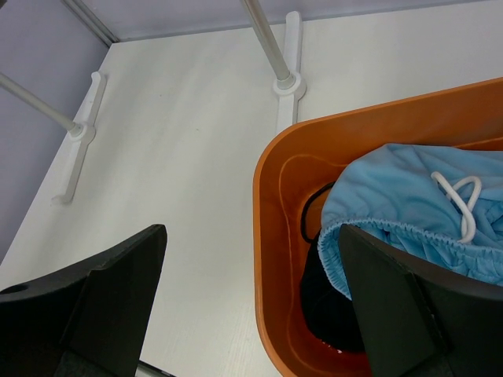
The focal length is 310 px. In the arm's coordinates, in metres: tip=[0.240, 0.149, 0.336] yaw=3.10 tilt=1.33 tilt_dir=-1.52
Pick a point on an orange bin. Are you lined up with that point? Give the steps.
Orange bin: pixel (310, 153)
Spot straight below the gripper: (329, 292)
Offset right in the picture ~ -0.002 m
Offset up in the picture ~ 0.167 m
Picture right, in the arm's axes = (cos(yaw), sin(yaw)) = (cos(3.10), sin(3.10)) = (-0.999, 0.042)
Picture up, in the arm's axes = (-sin(yaw), cos(yaw)) = (-0.042, -0.999)
Move = offset right * picture right + offset up * picture up = -0.002 * (-0.999, 0.042) + 0.167 * (-0.042, -0.999) = (-0.005, -0.167) m
Target = tip + move = (0.240, 0.149) + (-0.005, -0.167) = (0.235, -0.018) m
Distance to move = sqrt((-0.005)**2 + (-0.167)**2) = 0.167 m
Lined up (within 0.02 m)? 0.167 >= 0.02, so no
